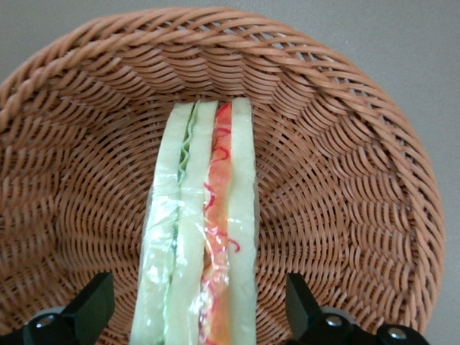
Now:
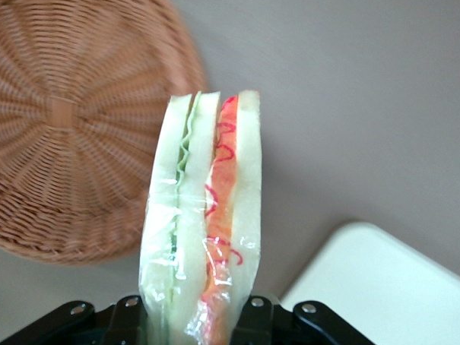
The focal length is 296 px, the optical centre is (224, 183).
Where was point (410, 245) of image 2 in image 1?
out of view
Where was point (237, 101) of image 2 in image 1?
moved
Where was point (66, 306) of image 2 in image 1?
on the gripper
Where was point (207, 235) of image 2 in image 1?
moved
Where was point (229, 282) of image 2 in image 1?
moved
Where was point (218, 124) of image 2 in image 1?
moved
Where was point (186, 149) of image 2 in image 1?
moved
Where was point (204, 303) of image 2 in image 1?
moved
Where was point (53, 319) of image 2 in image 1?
on the gripper
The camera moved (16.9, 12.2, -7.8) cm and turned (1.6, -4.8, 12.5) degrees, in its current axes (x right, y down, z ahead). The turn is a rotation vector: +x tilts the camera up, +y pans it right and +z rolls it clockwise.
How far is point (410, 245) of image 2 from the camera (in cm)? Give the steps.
In image 1: out of view, so can't triangulate
Depth by eye ≈ 32.6 cm
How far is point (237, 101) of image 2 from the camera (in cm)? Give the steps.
In image 1: it moved, so can't triangulate
Depth by eye ≈ 15.0 cm
